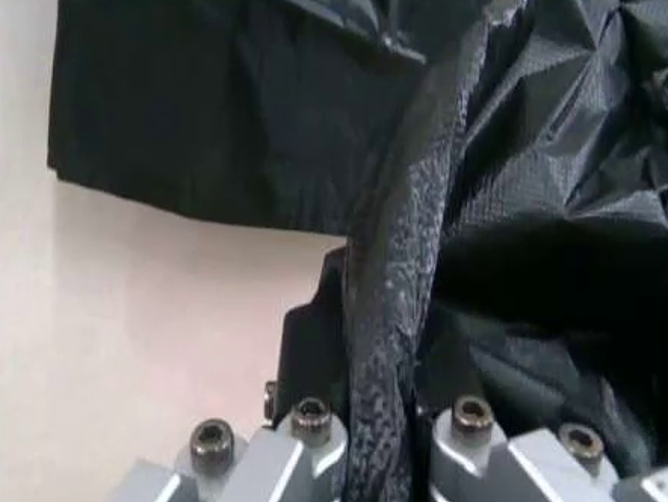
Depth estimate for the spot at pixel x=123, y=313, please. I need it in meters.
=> Its depth is about 0.393 m.
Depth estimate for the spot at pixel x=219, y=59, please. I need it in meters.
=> Its depth is about 0.316 m.
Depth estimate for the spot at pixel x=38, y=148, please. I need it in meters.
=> Its depth is about 0.328 m.
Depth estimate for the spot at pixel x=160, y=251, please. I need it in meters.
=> Its depth is about 0.389 m.
